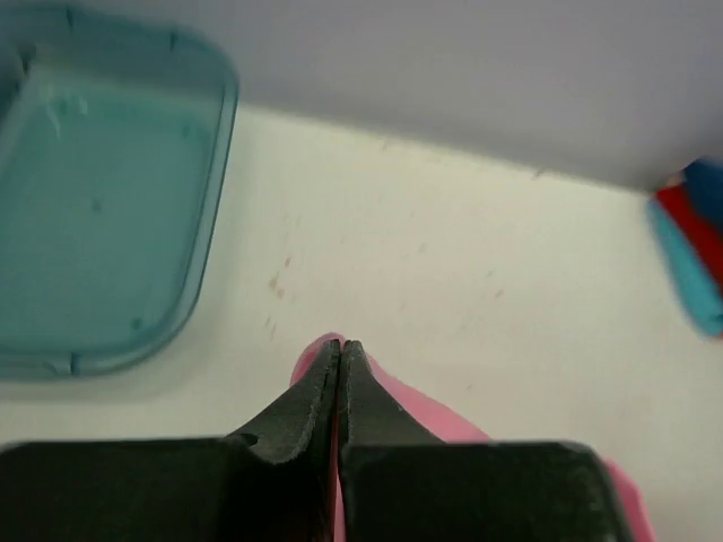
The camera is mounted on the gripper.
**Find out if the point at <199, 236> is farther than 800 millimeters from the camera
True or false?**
false

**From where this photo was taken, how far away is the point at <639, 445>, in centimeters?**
around 49.7 centimeters

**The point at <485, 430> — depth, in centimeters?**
around 45.4 centimeters

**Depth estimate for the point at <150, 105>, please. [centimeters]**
around 50.3 centimeters

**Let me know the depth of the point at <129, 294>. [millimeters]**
around 416 millimeters

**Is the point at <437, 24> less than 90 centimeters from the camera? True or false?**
true

